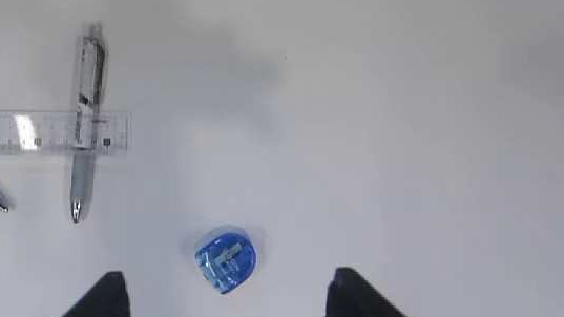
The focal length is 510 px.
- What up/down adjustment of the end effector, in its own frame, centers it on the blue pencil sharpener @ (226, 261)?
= down: 13.1 centimeters
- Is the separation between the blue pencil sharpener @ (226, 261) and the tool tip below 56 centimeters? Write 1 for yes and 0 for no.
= 1
